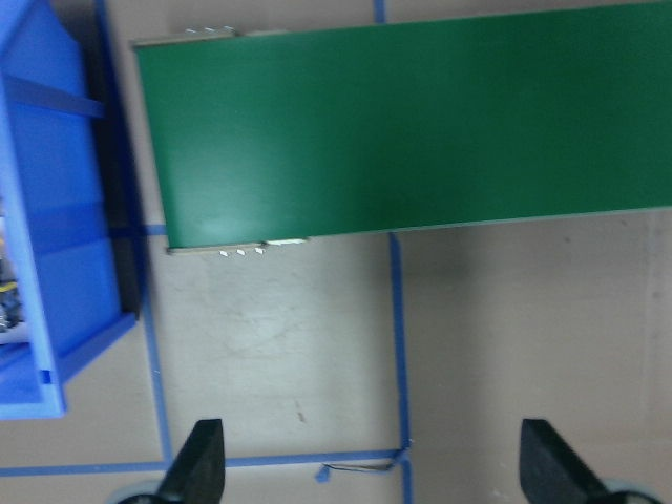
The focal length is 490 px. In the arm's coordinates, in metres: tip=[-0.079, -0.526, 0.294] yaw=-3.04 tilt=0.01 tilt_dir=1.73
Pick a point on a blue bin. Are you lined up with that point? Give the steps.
Blue bin: at (57, 244)
Where the gripper would land: (354, 276)
Gap right in the picture ≈ -0.222 m
Gap up in the picture ≈ 0.044 m
Picture right, in the arm's axes = (cos(yaw), sin(yaw)) = (cos(-3.04), sin(-3.04)) = (-0.995, -0.101)
Picture up, in the arm's axes = (-sin(yaw), cos(yaw)) = (0.101, -0.995)
Move = gap right × picture right + gap up × picture up = -0.222 × (-0.995, -0.101) + 0.044 × (0.101, -0.995) = (0.225, -0.021) m
New position = tip + move = (-0.079, -0.526) + (0.225, -0.021) = (0.146, -0.547) m
Length of the move = √(0.225² + (-0.021)²) = 0.226 m
Lined up (within 0.02 m)? 0.226 ≥ 0.02, so no
